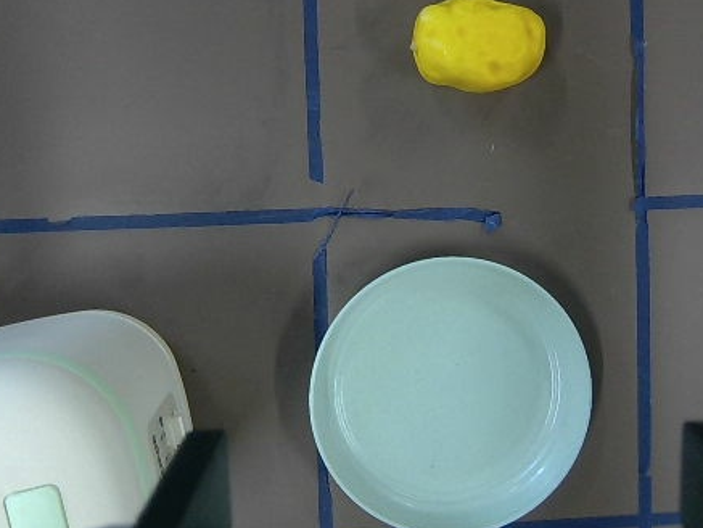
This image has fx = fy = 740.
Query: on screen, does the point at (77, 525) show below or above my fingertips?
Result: below
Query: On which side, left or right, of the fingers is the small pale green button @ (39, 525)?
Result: left
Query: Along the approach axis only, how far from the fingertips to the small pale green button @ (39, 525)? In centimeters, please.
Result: 18.1
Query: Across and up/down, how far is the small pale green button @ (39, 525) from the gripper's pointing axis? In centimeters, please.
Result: 18.1 to the left, 12.6 down
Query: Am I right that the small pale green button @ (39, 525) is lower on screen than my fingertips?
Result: yes
